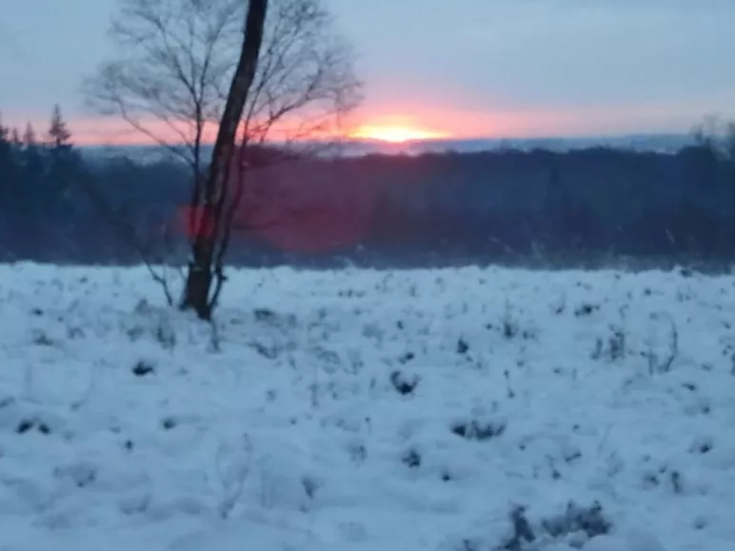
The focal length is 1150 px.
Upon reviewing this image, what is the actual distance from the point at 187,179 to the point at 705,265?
1905cm

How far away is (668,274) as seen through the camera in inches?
854

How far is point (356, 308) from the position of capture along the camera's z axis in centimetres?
1588

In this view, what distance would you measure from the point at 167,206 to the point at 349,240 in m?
47.6

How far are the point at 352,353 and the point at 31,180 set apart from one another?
176 ft

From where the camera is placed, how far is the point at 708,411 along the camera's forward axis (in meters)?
10.2

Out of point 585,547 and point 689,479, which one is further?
point 689,479

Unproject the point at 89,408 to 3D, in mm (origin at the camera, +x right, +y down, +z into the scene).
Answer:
(-2193, 1049, 9123)

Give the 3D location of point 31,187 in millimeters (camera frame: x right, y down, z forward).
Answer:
(-18399, -4789, 62365)

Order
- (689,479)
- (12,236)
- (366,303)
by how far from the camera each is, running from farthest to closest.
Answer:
(12,236) → (366,303) → (689,479)

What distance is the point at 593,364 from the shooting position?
11921mm

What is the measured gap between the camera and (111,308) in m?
14.4

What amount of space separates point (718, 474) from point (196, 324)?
6.62m

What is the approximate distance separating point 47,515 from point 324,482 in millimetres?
1894

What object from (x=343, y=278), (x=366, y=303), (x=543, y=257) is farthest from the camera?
(x=543, y=257)

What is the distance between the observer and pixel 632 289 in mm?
18016

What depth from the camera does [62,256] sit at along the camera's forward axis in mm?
49809

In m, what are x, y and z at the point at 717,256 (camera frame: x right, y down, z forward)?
(11.59, -0.66, 38.82)

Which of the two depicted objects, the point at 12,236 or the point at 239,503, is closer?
the point at 239,503

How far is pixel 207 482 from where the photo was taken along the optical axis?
7788mm

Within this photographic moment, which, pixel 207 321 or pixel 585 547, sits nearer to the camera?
pixel 585 547

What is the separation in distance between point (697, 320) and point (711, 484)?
6.73m

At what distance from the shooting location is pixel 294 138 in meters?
15.3
